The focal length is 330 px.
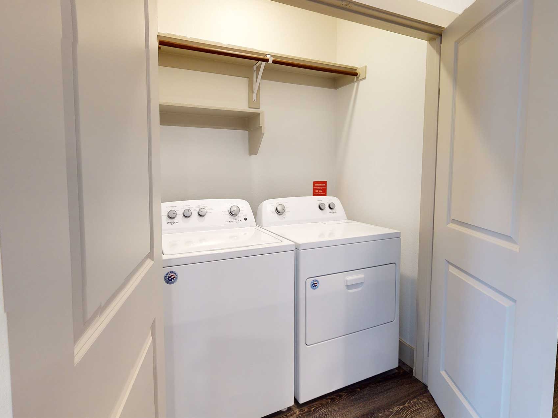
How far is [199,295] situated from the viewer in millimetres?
1377

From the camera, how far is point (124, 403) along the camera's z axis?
53cm

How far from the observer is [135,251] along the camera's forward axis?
600mm

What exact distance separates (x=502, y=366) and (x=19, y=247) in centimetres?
139

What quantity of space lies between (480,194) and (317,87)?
164 centimetres

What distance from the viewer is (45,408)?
0.94ft

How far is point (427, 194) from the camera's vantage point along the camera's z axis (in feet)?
5.40

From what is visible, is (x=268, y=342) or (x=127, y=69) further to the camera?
(x=268, y=342)

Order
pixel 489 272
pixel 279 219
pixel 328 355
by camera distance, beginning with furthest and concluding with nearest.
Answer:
1. pixel 279 219
2. pixel 328 355
3. pixel 489 272

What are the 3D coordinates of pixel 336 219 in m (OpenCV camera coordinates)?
(0.40, 0.08, 2.22)

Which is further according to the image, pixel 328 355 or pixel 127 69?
pixel 328 355

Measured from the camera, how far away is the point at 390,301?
5.94 ft

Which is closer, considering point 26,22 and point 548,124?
point 26,22

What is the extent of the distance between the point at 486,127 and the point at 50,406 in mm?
1382

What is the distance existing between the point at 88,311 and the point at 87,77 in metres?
0.27

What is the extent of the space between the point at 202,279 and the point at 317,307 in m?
0.59

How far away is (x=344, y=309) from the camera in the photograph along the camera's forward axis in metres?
1.67

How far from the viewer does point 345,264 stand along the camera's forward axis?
166 centimetres

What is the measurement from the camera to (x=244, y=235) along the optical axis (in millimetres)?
1751

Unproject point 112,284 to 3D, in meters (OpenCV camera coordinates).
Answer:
(-0.24, 0.11, 0.48)

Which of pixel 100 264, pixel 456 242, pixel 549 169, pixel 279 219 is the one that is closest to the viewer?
pixel 100 264

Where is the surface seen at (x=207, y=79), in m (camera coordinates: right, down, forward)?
(-0.46, -0.85, 2.14)

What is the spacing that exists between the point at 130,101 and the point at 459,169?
1.29 m
